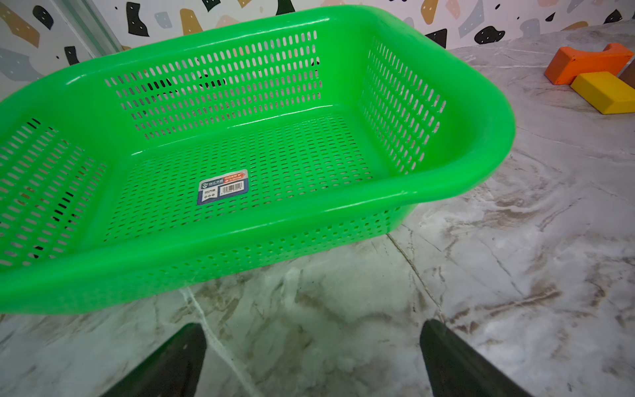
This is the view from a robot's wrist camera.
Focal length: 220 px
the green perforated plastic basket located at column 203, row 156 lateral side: left
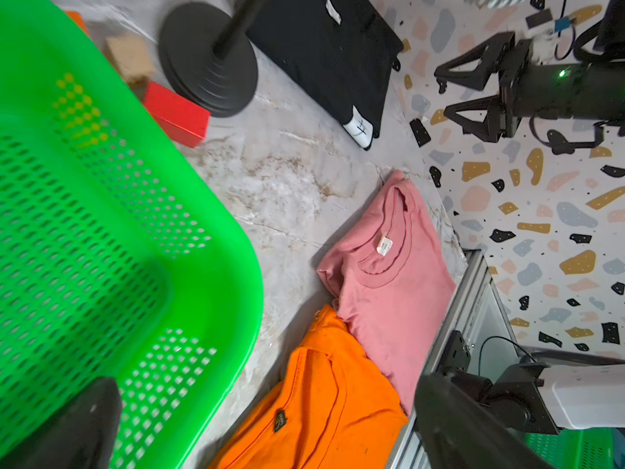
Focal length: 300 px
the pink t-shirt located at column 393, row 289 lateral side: right
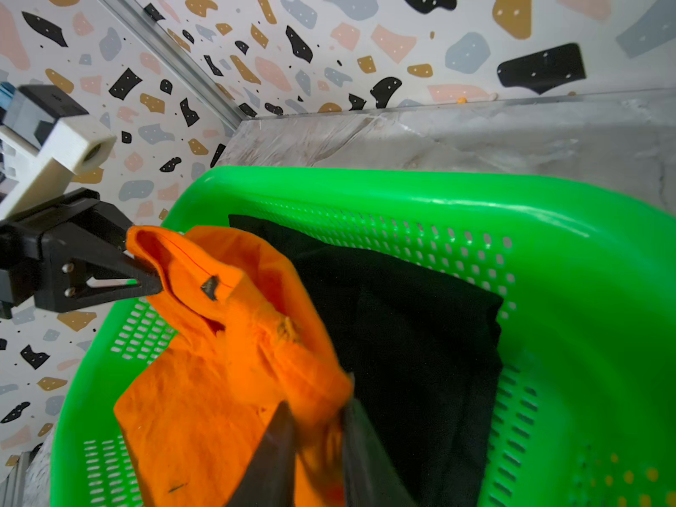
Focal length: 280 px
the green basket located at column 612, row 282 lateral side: right
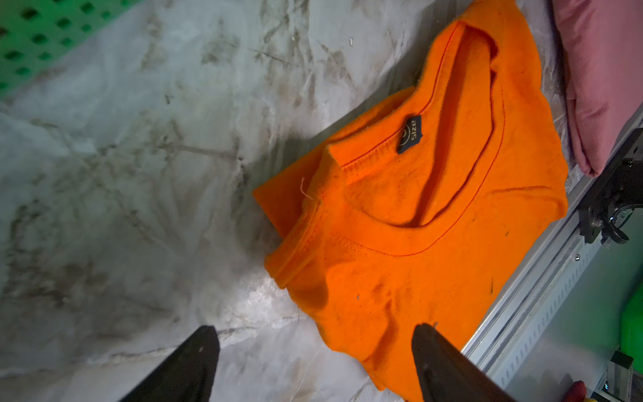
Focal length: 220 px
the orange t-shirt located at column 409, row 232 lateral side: right
